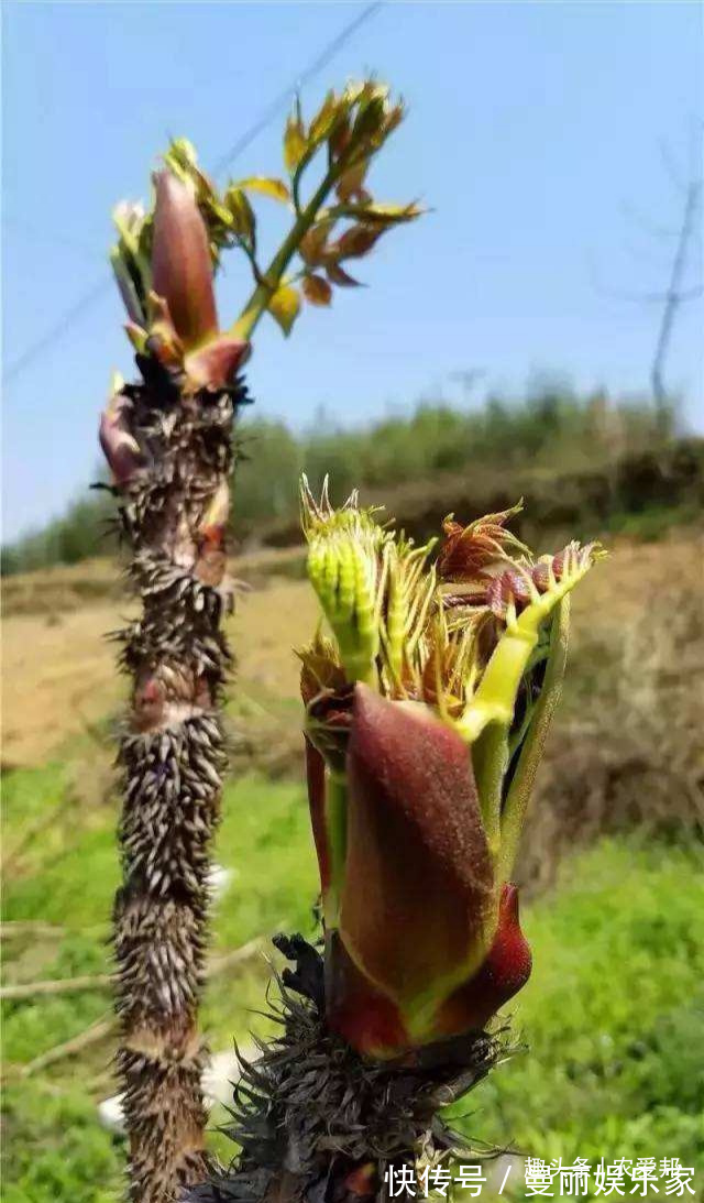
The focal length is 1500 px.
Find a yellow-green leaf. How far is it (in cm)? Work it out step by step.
Pixel: (380, 214)
Edges: (333, 210), (421, 214)
Size in the image = √((421 - 333)² + (214 - 210)²) = 88 px
True size ≈ 2.4 cm
Depth = focal length × true size / size in the image = 1500 × 2.4 / 88 = 40.9 cm
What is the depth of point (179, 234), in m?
0.37
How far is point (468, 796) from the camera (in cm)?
21.7
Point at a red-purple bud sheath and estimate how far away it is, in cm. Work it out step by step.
Pixel: (413, 851)
Edges: (400, 703), (413, 1007)
Size in the image = √((413 - 400)² + (1007 - 703)²) = 304 px
True size ≈ 4.4 cm
Depth = focal length × true size / size in the image = 1500 × 4.4 / 304 = 21.7 cm
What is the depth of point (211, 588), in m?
0.38
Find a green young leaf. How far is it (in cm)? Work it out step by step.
Pixel: (534, 740)
Edges: (503, 879), (568, 595)
Size in the image = √((568 - 503)² + (879 - 595)²) = 291 px
True size ≈ 4.5 cm
Depth = focal length × true size / size in the image = 1500 × 4.5 / 291 = 23.2 cm
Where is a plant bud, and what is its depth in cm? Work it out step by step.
Pixel: (183, 261)
Edges: (167, 171), (197, 346)
Size in the image = √((197 - 167)² + (346 - 171)²) = 178 px
True size ≈ 4.4 cm
Depth = focal length × true size / size in the image = 1500 × 4.4 / 178 = 37.1 cm
